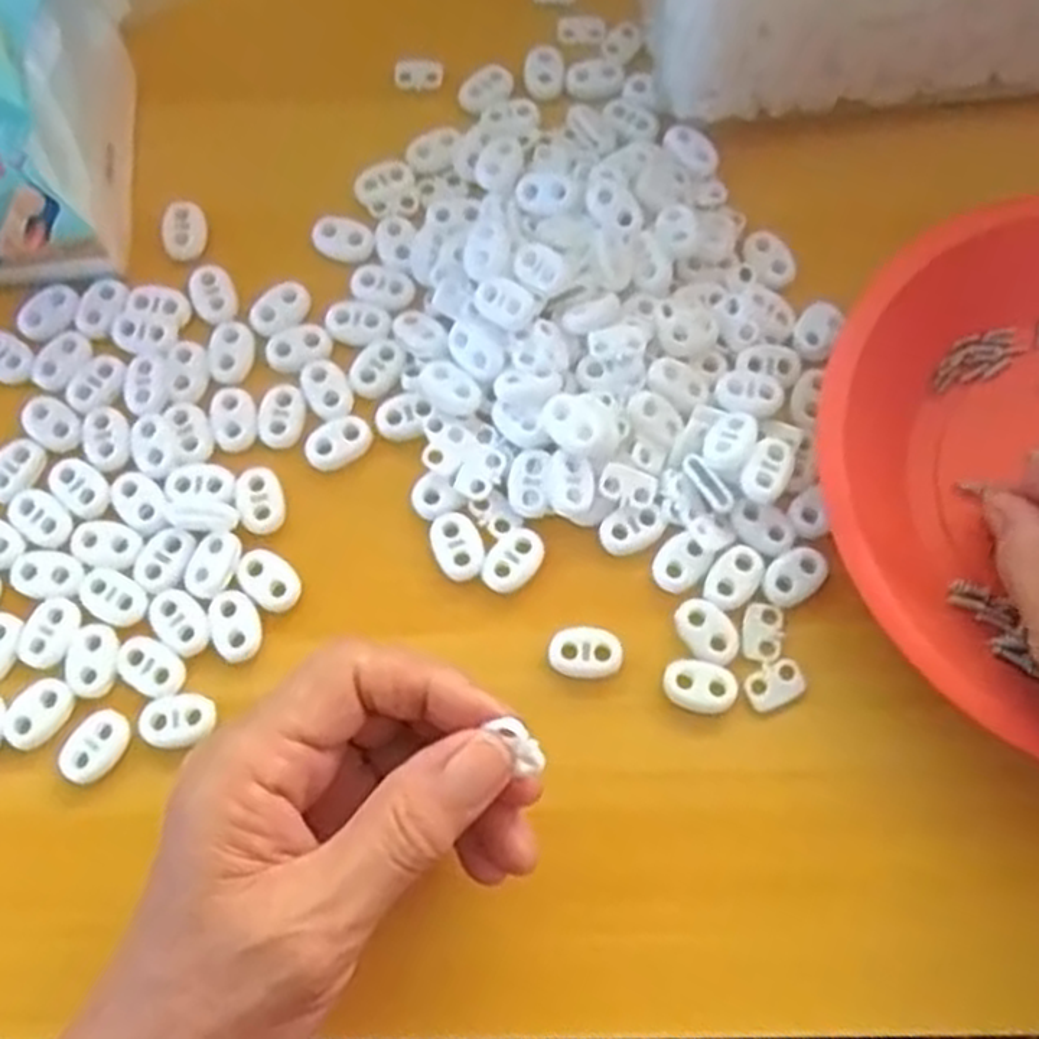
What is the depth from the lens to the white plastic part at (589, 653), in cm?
33.0
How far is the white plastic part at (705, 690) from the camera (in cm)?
32.7
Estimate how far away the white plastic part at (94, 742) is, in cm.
31.7
